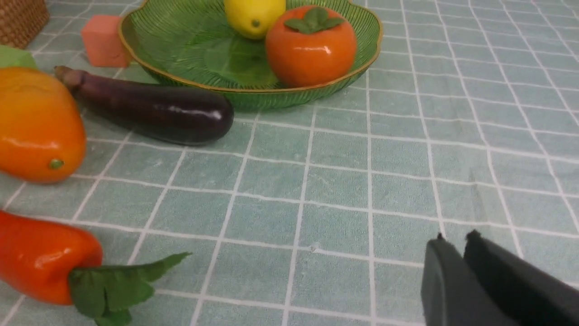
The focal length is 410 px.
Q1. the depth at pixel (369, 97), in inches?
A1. 15.2in

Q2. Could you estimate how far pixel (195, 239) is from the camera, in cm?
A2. 25.8cm

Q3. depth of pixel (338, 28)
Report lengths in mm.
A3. 351mm

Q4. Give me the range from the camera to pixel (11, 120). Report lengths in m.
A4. 0.249m

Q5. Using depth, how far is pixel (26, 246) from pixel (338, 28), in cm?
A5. 27.4cm

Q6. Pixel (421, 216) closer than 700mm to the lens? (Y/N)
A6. Y

